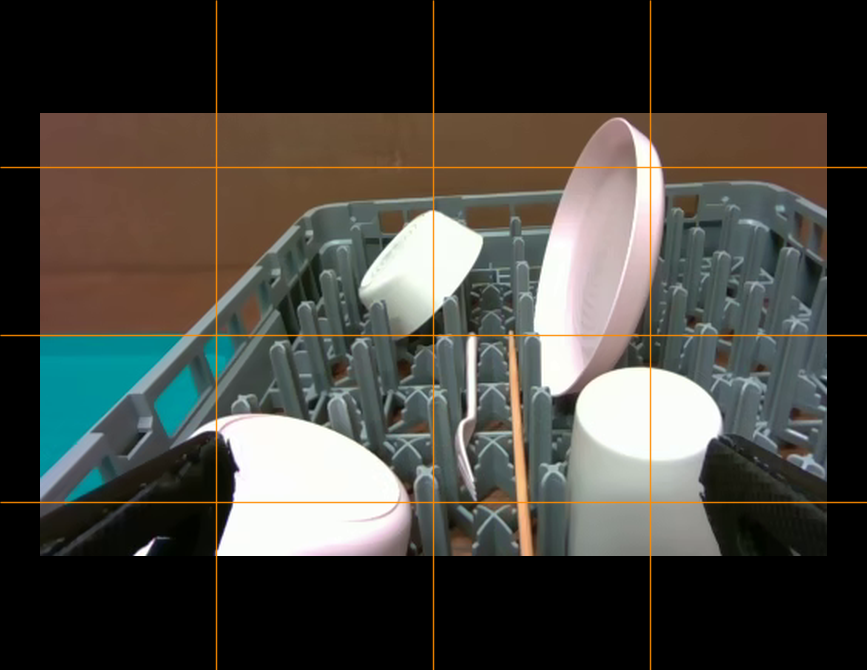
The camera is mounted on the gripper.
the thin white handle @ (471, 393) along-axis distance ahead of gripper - 21.2 centimetres
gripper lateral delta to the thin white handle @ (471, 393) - 0.1 centimetres to the right
